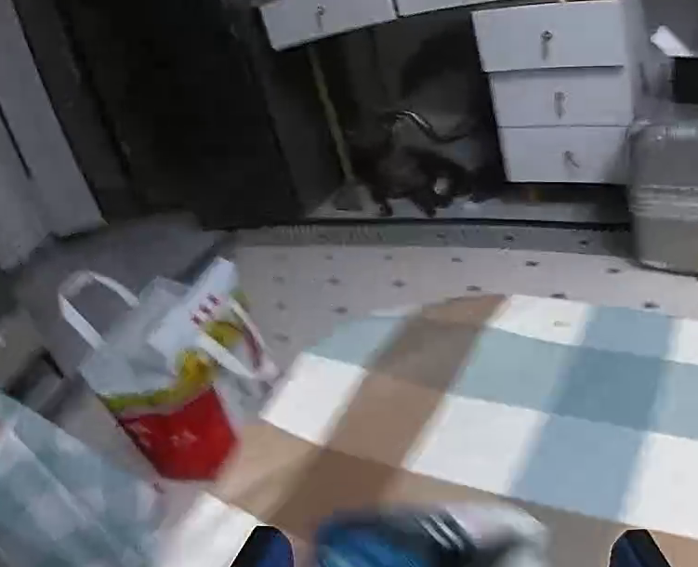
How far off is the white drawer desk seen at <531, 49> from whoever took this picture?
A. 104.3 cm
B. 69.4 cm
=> A. 104.3 cm
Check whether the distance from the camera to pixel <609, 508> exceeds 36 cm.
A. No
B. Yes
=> A. No
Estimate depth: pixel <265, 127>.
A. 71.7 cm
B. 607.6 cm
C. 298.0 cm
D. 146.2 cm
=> D. 146.2 cm
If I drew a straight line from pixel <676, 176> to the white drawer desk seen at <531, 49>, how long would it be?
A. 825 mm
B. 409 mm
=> B. 409 mm
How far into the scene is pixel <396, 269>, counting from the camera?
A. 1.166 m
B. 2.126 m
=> A. 1.166 m
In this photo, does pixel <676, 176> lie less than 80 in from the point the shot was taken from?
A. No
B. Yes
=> B. Yes
